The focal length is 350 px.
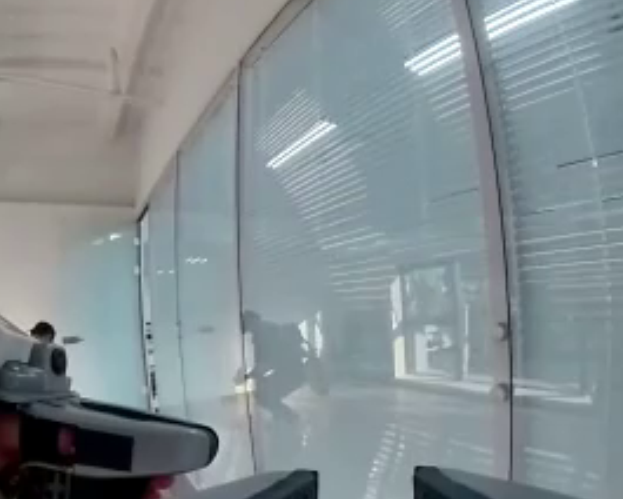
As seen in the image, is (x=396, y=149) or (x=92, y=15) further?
(x=92, y=15)

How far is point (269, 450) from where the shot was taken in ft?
4.188

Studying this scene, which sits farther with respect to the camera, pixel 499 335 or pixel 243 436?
pixel 243 436

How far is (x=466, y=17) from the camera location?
0.656 m

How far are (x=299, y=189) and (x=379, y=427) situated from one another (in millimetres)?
753

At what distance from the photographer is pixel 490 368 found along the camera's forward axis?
568 millimetres

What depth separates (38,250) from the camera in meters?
3.600

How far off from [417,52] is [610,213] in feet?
1.839

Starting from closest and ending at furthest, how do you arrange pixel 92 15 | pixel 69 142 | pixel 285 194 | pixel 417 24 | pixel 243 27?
pixel 417 24 < pixel 285 194 < pixel 243 27 < pixel 92 15 < pixel 69 142

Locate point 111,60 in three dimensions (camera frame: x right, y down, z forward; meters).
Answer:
(-1.807, -1.712, 2.928)

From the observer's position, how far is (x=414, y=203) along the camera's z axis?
2.473 feet

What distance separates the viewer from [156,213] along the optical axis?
3196 mm

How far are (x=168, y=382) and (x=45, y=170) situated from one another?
9.752 feet

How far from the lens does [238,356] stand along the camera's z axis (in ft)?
4.994

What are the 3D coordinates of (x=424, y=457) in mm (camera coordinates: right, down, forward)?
(238, 452, 667)

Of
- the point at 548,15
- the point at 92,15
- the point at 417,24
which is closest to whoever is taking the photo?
the point at 548,15

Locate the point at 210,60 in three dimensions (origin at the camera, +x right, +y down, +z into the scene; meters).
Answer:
(-0.628, -1.151, 2.082)

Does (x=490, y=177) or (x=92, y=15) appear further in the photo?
(x=92, y=15)

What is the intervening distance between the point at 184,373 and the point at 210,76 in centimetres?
189.0

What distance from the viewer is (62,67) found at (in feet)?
9.695

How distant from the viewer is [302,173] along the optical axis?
115.4 cm

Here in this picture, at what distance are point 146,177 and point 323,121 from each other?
3160 mm

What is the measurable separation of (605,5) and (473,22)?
0.266m
